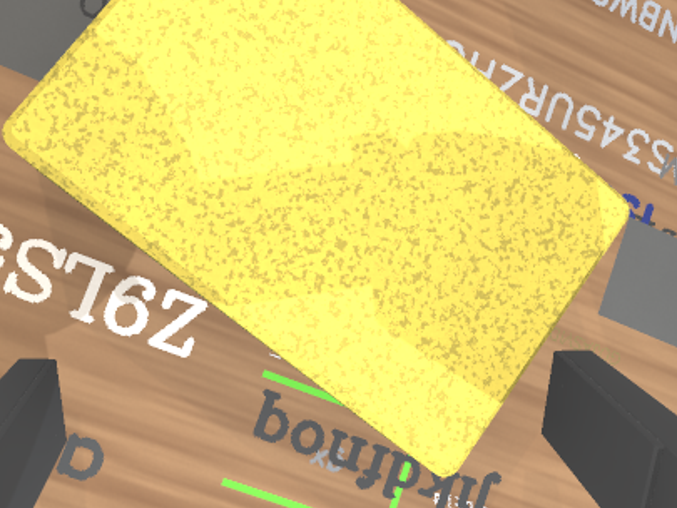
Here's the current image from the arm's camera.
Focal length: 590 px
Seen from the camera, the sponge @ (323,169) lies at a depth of 4.5 inches.
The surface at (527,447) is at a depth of 6.3 inches.
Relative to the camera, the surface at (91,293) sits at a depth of 5.0 inches.
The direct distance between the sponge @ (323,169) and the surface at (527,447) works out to 3.7 inches.
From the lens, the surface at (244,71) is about 4.4 inches away.
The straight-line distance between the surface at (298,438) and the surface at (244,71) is 3.4 inches.
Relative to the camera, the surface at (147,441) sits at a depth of 5.1 inches.
